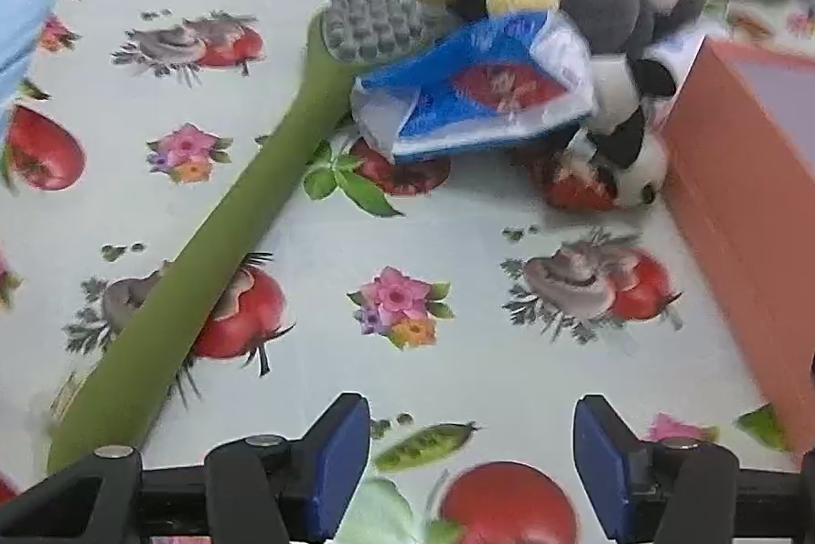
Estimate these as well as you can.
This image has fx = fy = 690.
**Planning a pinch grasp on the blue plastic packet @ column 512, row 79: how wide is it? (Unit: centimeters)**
about 7.9 centimeters

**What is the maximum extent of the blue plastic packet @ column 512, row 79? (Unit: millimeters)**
about 165 millimeters

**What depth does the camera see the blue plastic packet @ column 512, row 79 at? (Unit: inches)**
about 17.3 inches

